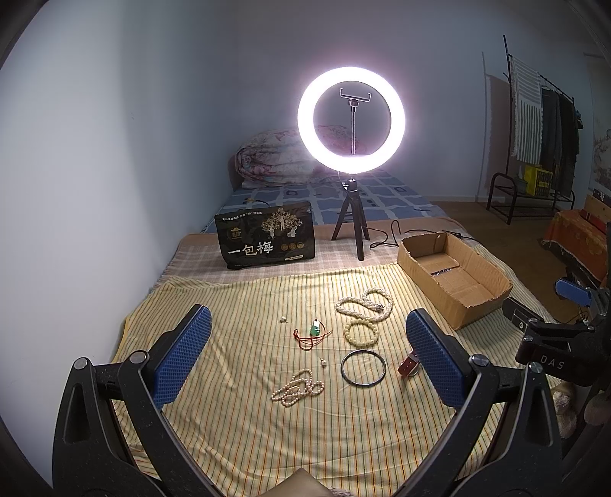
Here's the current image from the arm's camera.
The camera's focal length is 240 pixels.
**Point to a yellow striped cloth, then give the depth in cm. Don't guess: give 'null' if it isn't shown.**
237,298, 48.4 cm

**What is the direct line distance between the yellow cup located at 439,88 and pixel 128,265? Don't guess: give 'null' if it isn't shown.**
null

**Give a pixel on a tripod, and its distance along the optical axis in cm. Don't guess: give 'null' if it isn't shown.**
353,202, 59.4 cm

